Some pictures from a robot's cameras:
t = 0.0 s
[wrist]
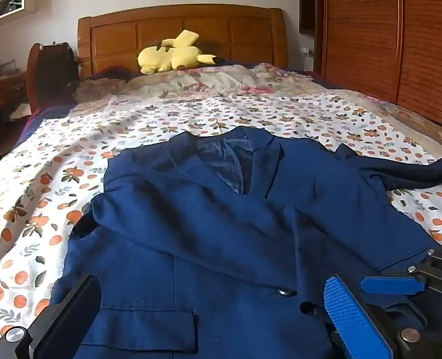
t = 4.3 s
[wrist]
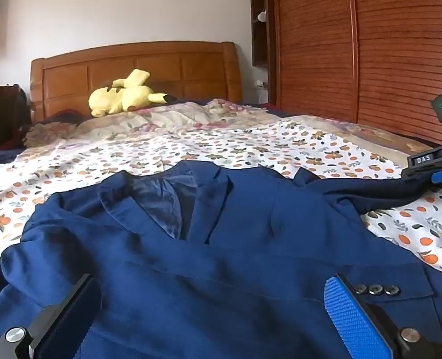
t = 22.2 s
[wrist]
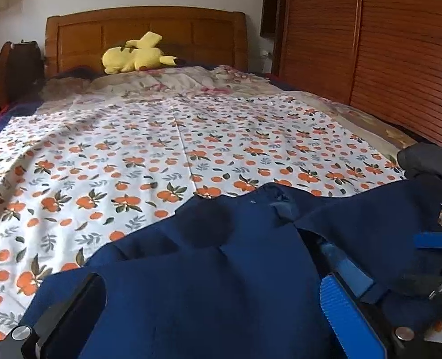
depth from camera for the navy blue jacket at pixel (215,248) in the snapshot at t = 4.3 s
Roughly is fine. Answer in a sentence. It's roughly 30 centimeters from the lens.
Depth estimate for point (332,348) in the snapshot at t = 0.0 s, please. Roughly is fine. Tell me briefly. Estimated at 17 centimeters.
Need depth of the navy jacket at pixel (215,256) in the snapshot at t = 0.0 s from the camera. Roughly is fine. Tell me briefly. Looks like 28 centimeters.
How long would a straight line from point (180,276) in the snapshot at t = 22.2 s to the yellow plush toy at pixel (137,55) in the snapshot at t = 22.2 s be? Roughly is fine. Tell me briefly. ~168 centimeters
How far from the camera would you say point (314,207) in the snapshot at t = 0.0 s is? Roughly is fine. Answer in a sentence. The camera is 39 centimeters from point (314,207) in the snapshot at t = 0.0 s.
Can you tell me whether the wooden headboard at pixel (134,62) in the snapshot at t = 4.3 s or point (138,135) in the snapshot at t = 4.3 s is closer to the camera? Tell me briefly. Looks like point (138,135) in the snapshot at t = 4.3 s.
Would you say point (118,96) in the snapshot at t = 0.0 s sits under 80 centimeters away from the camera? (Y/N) N
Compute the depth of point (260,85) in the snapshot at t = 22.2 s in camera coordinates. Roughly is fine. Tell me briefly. Around 156 centimeters.
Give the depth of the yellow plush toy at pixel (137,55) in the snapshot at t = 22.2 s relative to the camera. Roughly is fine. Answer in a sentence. I'd say 157 centimeters.
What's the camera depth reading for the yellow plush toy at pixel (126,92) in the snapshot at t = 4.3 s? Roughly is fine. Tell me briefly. Estimated at 154 centimeters.
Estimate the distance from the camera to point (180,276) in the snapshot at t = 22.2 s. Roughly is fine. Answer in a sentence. That's 23 centimeters.
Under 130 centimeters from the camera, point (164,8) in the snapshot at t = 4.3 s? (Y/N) N
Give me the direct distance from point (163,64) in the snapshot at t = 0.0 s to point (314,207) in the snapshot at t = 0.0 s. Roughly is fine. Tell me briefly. Estimated: 147 centimeters.
